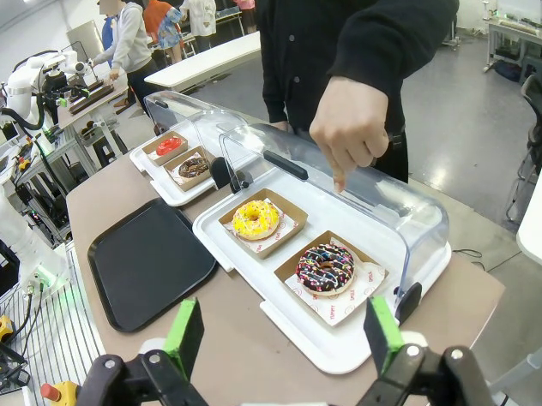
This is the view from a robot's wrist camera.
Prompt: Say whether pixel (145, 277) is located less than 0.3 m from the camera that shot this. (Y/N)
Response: N

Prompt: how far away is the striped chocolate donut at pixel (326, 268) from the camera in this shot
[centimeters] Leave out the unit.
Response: 47.9

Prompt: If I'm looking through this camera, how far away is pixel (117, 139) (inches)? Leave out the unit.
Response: 104.9

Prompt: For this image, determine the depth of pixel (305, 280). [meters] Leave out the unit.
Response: 0.474

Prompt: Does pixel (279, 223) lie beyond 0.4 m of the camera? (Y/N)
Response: Y

